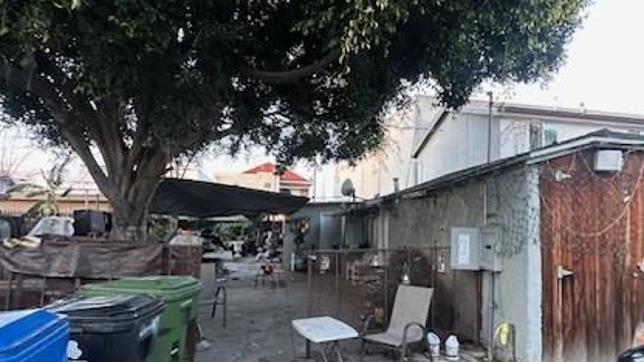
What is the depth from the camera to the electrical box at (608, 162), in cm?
491.8
